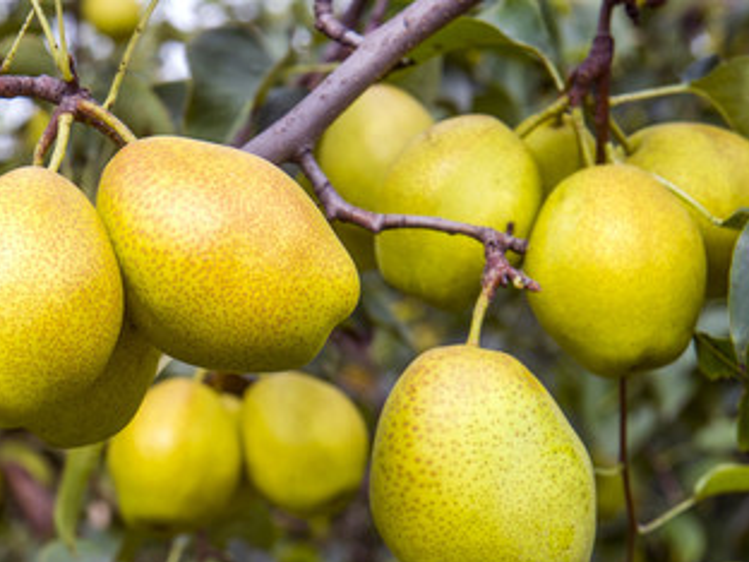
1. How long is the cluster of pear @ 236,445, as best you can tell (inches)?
Looks like 4.3 in.
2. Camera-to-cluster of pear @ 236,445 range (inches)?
Depth: 29.3 in.
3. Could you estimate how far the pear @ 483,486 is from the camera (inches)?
21.0 in from the camera.
